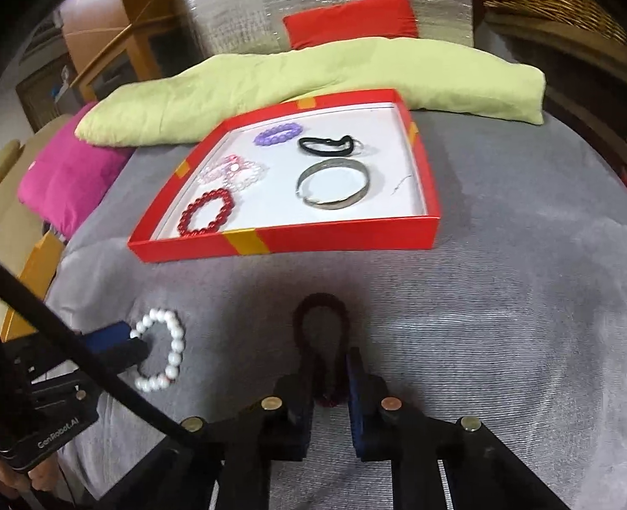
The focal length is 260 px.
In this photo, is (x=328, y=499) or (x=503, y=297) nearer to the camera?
(x=328, y=499)

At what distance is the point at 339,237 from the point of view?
6.41 inches

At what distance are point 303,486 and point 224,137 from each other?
0.426m

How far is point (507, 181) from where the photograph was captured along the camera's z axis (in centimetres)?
19.3

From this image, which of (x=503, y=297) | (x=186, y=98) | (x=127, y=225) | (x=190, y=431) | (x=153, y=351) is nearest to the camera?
(x=190, y=431)

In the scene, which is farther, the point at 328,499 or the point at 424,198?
the point at 424,198

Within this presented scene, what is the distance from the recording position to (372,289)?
0.495 ft

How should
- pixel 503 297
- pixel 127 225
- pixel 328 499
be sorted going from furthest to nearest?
pixel 127 225 > pixel 503 297 > pixel 328 499

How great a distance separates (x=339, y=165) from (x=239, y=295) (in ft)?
0.473

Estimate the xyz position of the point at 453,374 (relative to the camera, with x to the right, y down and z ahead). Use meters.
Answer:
(0.071, 0.059, 0.108)

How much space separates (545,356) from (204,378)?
0.208 metres

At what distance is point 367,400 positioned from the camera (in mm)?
76

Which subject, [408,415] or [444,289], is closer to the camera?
[408,415]

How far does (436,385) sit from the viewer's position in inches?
4.21

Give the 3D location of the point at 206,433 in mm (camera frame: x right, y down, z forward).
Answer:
(-33, 52, 59)

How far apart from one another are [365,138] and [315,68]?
0.177m

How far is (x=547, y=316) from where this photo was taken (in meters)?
0.110

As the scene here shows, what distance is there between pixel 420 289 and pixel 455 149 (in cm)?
18.6

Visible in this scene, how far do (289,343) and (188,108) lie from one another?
1.333 ft

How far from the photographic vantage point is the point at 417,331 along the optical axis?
128 mm

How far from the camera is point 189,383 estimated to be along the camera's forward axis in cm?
13.7

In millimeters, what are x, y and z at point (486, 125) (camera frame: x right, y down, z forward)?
(235, -192, 272)

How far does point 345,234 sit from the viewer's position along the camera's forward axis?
0.159 m
